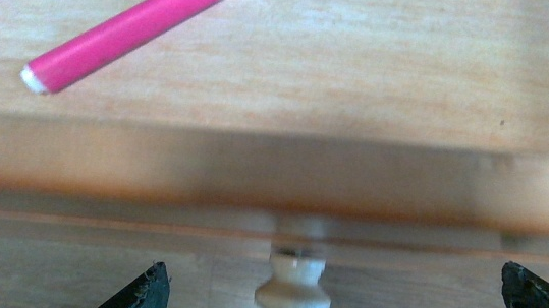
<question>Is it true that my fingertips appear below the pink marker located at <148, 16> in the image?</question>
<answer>Yes.</answer>
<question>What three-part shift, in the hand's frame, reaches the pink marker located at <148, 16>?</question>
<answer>The fingertips need to go 7.4 centimetres left, 4.4 centimetres up and 11.6 centimetres forward.</answer>
